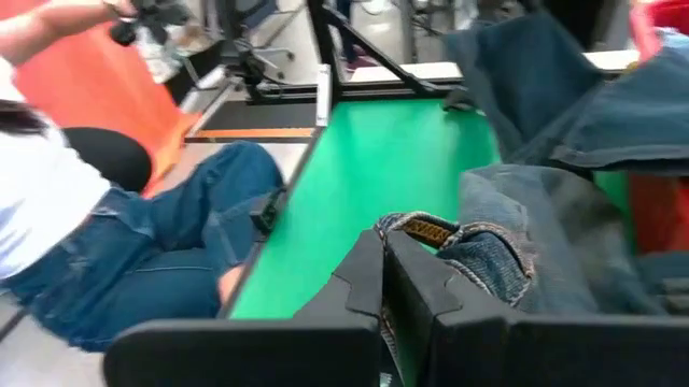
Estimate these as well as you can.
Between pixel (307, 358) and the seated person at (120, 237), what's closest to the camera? pixel (307, 358)
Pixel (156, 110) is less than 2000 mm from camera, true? No.
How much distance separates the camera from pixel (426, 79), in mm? 896
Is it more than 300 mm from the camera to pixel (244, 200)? Yes.
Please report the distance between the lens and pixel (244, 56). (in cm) 89.4
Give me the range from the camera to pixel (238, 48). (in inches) 34.5
